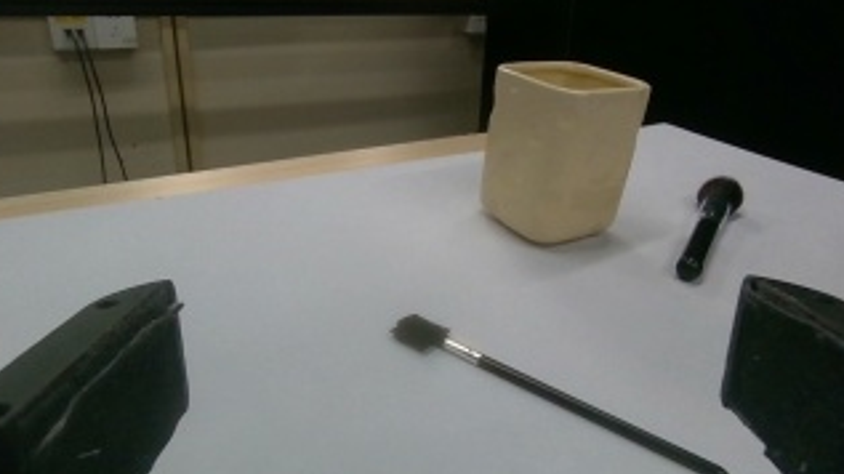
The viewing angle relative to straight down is 63°.
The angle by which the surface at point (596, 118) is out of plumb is 2°.
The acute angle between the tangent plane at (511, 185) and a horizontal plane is 88°.
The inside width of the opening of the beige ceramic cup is 8.1 cm.
